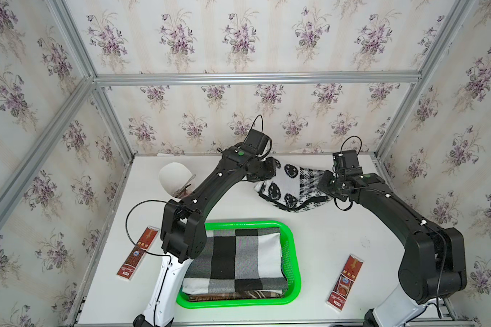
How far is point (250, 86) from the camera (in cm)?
102.8
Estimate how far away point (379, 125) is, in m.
1.168
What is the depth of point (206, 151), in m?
1.253
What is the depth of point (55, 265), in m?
0.796
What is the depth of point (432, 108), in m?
0.955
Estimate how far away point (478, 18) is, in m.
0.765
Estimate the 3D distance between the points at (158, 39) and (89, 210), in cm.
66.0
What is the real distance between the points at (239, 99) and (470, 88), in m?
0.755
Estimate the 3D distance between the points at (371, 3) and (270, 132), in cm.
57.3
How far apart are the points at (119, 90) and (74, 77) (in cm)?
15.5
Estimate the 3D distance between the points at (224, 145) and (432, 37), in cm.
86.8
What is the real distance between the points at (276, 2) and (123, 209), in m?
0.920
